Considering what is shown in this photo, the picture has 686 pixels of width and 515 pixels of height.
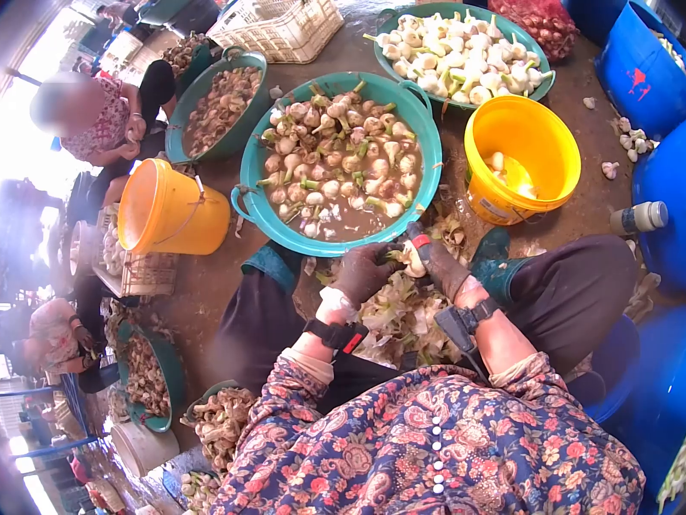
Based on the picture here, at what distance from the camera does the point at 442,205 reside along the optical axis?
0.679m

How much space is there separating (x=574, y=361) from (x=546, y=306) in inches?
4.31

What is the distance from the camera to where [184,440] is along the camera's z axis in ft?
2.859

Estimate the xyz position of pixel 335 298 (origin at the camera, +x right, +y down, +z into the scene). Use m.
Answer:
(-0.012, 0.058, 0.377)

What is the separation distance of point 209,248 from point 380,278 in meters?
0.737

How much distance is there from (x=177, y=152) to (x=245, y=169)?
468 millimetres

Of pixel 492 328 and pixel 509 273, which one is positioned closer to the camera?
pixel 492 328

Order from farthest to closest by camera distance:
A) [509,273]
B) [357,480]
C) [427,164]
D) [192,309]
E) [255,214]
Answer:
[192,309]
[255,214]
[427,164]
[509,273]
[357,480]

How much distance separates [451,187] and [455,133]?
176 millimetres

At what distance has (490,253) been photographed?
0.588m

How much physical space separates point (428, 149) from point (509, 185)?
0.285 metres

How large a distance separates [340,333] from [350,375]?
0.091 meters

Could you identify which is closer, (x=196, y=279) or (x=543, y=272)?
(x=543, y=272)

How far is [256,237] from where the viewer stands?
0.860 metres

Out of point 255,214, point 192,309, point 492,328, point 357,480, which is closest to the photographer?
point 357,480

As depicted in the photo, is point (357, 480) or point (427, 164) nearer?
point (357, 480)

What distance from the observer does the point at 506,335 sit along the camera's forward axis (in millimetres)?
301

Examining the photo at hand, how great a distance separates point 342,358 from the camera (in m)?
0.480

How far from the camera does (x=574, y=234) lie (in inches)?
21.90

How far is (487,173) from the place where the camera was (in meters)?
0.421

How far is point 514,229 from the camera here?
62.5 cm

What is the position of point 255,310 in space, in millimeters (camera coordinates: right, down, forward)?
(-174, 105, 498)

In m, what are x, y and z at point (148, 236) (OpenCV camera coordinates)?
(-0.544, -0.063, 0.591)
